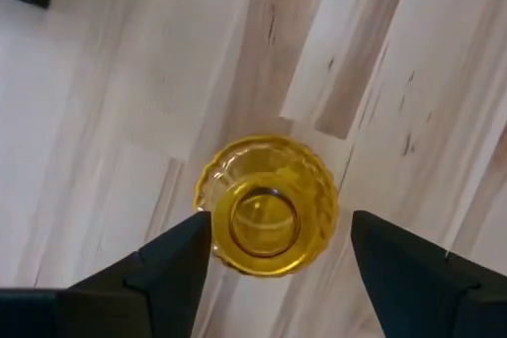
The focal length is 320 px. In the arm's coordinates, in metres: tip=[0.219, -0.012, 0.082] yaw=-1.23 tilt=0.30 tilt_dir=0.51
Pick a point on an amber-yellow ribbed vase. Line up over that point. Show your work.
Amber-yellow ribbed vase: at (267, 205)
Spot straight below the gripper: (286, 224)
Error right in the image: about -0.006 m
Error up in the image: about 0.006 m
Image right, in the arm's axes = (cos(yaw), sin(yaw)) = (cos(-1.23), sin(-1.23)) = (0.334, -0.942)
Image up, in the arm's axes = (-sin(yaw), cos(yaw)) = (0.942, 0.334)
Move = error right * image right + error up * image up = -0.006 * (0.334, -0.942) + 0.006 * (0.942, 0.334) = (0.004, 0.008) m
Target = tip + move = (0.219, -0.012) + (0.004, 0.008) = (0.223, -0.004) m
Distance to move = sqrt(0.004^2 + 0.008^2) = 0.009 m
Lined up before moving (within 0.02 m)? 0.009 < 0.02, so yes
